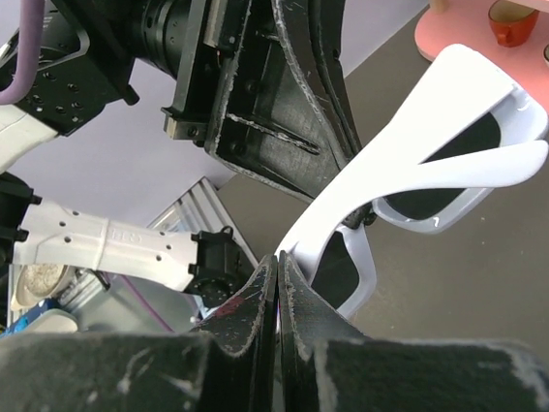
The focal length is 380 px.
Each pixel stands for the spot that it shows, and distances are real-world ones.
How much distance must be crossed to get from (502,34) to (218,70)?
0.538 metres

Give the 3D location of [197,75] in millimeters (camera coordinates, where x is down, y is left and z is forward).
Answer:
(-61, 36, 179)

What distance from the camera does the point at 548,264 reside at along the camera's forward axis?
1.388 ft

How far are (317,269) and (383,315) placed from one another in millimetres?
384

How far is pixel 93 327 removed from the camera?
762 millimetres

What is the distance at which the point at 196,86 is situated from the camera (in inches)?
7.15

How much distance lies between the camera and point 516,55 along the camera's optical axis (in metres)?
0.549

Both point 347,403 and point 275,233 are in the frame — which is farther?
point 275,233

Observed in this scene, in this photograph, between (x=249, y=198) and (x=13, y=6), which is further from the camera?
(x=249, y=198)

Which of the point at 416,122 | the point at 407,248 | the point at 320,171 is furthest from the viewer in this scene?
the point at 407,248

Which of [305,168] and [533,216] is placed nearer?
[305,168]

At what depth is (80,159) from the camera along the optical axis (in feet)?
2.242

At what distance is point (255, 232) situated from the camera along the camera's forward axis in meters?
0.680

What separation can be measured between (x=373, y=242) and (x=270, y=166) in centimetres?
39.9

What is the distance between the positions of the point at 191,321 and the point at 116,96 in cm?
48.1

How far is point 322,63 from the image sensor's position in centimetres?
17.3

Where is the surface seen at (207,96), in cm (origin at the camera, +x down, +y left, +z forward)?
(-5.4, 3.3, 18.9)

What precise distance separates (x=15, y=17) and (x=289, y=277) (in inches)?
24.36

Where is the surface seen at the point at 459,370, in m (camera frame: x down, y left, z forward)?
(0.014, -0.016, 0.032)

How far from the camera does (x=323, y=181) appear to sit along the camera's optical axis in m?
0.168

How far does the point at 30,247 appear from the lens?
15.88 inches

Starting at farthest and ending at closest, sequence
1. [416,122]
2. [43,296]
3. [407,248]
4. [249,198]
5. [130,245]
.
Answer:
[43,296]
[249,198]
[407,248]
[130,245]
[416,122]

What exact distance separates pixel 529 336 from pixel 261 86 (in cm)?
41.0
